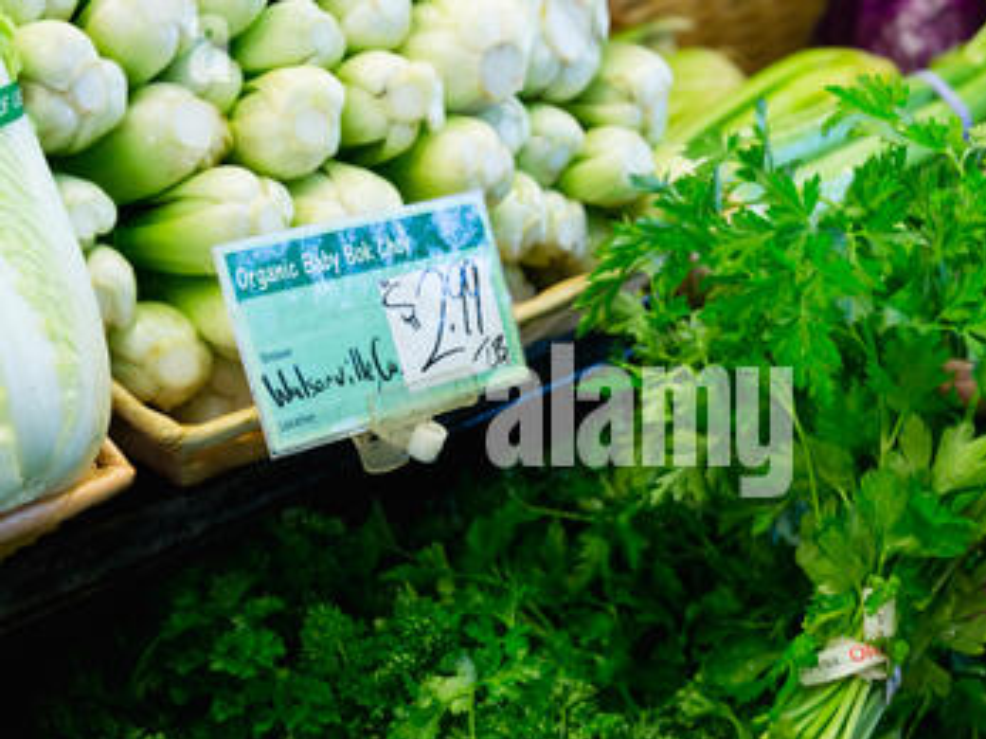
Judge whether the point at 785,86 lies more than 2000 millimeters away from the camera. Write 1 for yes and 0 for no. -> 0
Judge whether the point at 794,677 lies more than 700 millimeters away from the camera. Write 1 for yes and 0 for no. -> 1
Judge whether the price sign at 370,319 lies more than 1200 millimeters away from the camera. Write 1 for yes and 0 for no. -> 0
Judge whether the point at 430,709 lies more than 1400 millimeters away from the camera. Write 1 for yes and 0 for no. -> 0
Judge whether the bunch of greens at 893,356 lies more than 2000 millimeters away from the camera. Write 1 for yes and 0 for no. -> 0
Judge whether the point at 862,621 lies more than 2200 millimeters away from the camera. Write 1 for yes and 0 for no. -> 0
